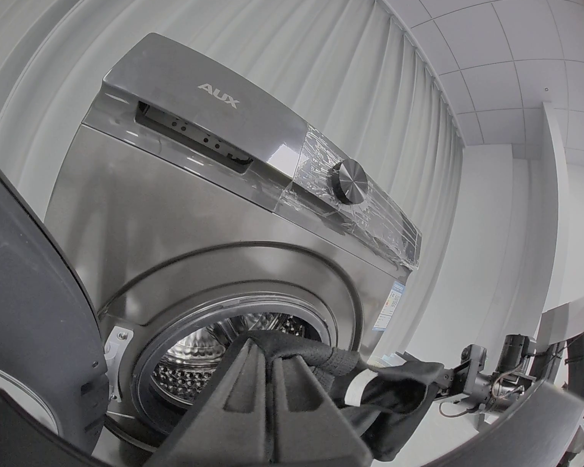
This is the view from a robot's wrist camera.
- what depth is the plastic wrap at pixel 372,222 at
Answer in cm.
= 29.6
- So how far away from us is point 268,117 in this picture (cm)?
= 19.2
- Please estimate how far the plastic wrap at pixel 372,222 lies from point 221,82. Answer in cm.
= 27.0
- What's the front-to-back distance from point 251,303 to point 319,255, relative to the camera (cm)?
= 3.6
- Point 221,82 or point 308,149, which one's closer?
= point 221,82
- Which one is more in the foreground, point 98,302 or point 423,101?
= point 98,302
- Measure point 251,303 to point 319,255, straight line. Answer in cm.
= 10.6
